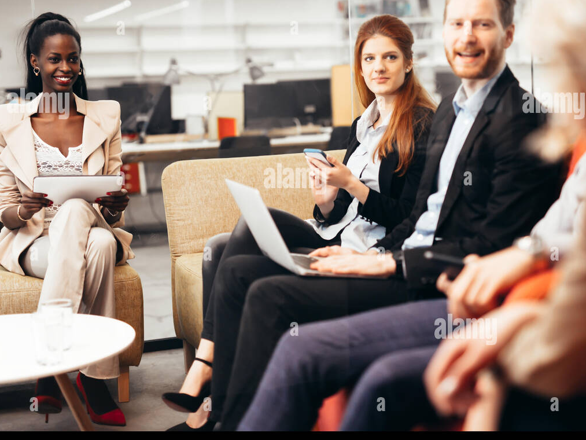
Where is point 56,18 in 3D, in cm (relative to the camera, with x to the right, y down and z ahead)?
(-86, -73, 245)

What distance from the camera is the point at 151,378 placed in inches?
92.2

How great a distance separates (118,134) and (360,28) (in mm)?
1063

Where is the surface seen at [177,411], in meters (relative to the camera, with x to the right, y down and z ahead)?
(-0.31, 0.52, 1.85)

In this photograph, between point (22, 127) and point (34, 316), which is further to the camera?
point (22, 127)

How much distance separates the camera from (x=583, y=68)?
1.13m

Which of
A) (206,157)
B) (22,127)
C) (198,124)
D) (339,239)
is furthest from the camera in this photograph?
(198,124)

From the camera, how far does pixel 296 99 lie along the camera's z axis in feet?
11.2

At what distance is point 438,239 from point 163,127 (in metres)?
2.47

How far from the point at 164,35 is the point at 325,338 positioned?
9.29 feet

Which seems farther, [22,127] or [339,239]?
[22,127]

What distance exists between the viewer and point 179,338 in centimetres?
254

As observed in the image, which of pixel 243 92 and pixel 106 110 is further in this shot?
pixel 243 92

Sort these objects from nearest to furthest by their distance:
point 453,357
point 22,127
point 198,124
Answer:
point 453,357
point 22,127
point 198,124

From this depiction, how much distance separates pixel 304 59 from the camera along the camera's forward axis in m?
3.44

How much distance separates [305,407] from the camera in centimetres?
143

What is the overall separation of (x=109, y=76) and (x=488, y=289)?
2.56 metres

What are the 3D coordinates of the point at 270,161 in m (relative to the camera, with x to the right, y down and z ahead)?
(-0.07, -0.19, 2.21)

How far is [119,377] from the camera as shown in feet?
7.62

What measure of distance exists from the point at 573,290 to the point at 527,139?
0.43 meters

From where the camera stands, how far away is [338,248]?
5.83 feet

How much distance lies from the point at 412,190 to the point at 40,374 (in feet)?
3.19

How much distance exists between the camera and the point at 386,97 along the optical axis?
182 centimetres
